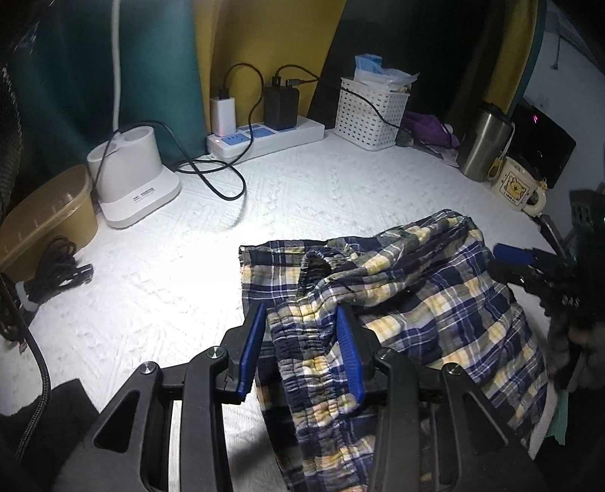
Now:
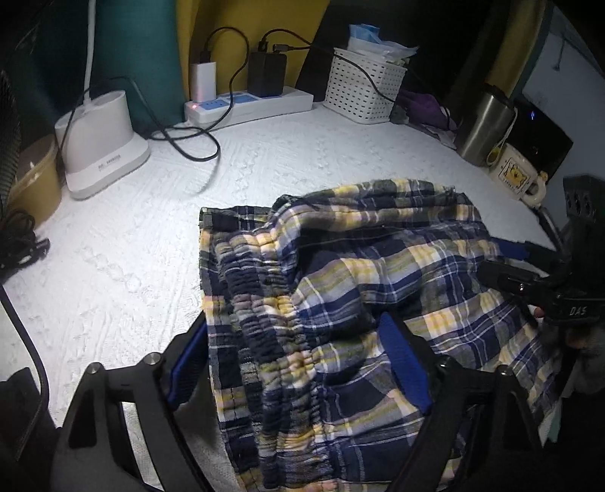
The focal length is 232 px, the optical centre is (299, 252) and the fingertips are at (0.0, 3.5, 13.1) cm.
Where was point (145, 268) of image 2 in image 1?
[192, 292]
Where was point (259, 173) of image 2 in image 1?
[283, 208]
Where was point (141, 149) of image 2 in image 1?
[173, 183]
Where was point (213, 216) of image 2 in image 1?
[251, 253]
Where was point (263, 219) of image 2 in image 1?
[292, 252]
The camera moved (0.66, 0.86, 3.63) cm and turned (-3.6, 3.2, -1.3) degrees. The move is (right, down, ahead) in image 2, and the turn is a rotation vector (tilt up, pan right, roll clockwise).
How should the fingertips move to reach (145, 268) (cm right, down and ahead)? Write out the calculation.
In image 1: (192, 292)
Lens distortion: too large to triangulate
Depth by eye ≈ 12.4 cm
Right of the camera ≈ -9.9 cm
Down from the camera ≈ 1.0 cm
From the fingertips = (right, down, depth) − fingertips = (-9.9, 1.0, 12.4) − (0.0, 3.5, 13.1) = (-9.9, -2.5, -0.7) cm
Is that point where the fingertips would close? no
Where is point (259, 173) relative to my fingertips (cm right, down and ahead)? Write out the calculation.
In image 1: (283, 208)
Lens distortion: too large to triangulate
Depth by eye ≈ 19.8 cm
Right of the camera ≈ -3.6 cm
Down from the camera ≈ -7.1 cm
From the fingertips = (right, down, depth) − fingertips = (-3.6, -7.1, 19.8) − (0.0, 3.5, 13.1) = (-3.6, -10.6, 6.7) cm
Is that point where the fingertips would close? no
